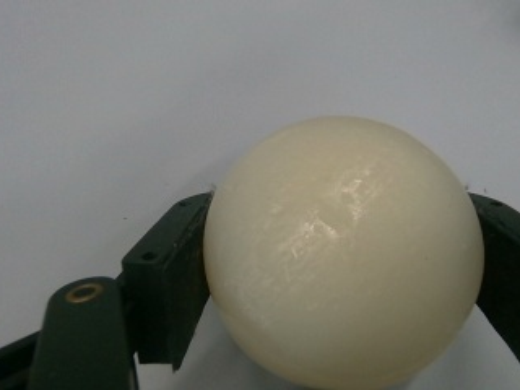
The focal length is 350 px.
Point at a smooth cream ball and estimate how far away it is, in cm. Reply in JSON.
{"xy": [343, 247], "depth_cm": 6.4}
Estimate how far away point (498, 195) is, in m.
0.128
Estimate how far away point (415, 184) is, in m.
0.070
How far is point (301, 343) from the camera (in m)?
0.060
